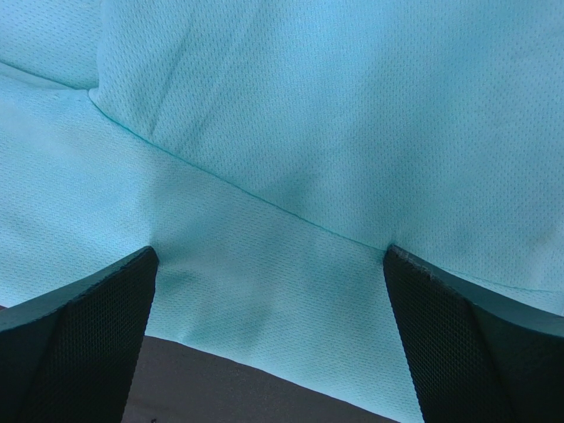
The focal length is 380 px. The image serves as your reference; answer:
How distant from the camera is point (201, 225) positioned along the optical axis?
144 millimetres

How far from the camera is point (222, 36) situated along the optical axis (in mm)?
125

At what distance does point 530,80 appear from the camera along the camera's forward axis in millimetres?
131

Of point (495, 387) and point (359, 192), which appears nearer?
point (495, 387)

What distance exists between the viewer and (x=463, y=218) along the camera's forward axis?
145 mm

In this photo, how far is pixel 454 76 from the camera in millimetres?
131

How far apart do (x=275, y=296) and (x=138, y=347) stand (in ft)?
0.178

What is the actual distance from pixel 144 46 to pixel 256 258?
0.278 feet

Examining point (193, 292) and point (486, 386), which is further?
point (193, 292)

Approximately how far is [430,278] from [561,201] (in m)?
0.074

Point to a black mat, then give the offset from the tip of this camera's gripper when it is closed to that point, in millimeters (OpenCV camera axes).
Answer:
(197,382), offset (-35, 61, 22)

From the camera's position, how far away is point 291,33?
4.95 inches

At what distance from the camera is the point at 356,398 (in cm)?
16.6

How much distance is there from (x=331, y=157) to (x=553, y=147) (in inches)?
3.15

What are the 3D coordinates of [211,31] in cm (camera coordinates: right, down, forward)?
(-2.3, -6.0, 12.4)

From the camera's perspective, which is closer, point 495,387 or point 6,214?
point 495,387

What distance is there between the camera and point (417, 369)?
0.119 m

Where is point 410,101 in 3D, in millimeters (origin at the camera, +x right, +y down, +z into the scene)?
(45, -39, 133)
